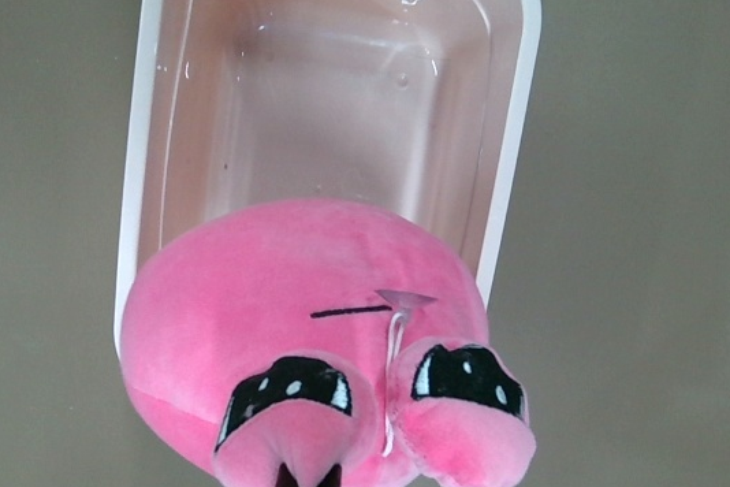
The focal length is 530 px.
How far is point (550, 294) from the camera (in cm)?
49.0
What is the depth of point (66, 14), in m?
0.42
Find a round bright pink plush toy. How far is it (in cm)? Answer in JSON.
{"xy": [306, 335], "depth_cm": 21.3}
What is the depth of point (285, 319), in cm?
21.9
